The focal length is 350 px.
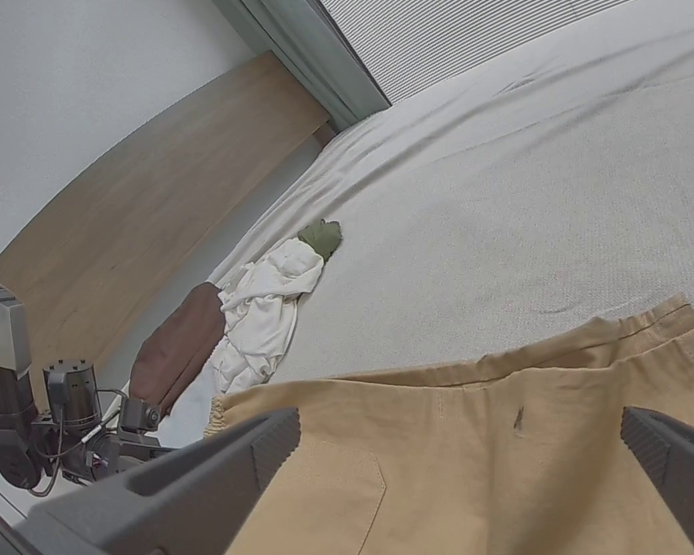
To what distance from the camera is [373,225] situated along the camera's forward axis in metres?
0.512

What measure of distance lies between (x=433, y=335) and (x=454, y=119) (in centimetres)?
46.4

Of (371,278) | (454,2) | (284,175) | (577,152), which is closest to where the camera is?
(577,152)

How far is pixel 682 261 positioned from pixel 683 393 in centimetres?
8.8

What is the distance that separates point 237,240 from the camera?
1.185 meters

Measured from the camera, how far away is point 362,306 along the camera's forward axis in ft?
1.270

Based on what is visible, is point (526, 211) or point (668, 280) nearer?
point (668, 280)

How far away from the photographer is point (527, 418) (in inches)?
5.06

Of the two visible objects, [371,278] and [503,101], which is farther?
[503,101]

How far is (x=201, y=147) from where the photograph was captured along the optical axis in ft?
3.638

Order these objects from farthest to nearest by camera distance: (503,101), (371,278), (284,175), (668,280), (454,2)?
1. (284,175)
2. (454,2)
3. (503,101)
4. (371,278)
5. (668,280)

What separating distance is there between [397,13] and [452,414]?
4.348 feet

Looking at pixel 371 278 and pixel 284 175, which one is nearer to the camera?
pixel 371 278

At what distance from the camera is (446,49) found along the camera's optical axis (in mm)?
1043

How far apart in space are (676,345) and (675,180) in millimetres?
150

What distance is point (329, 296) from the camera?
1.507ft

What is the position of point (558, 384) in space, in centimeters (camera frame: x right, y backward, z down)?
(8.3, -12.2, 4.7)

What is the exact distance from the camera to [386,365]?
298 millimetres

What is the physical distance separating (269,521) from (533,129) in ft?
1.610

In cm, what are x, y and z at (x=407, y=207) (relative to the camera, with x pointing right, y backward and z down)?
(8.1, -47.5, -9.8)

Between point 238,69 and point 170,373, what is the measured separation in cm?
113.2

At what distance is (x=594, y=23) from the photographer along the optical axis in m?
0.535

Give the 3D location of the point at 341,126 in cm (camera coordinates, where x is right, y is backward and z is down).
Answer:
(-4.6, -141.2, -63.1)
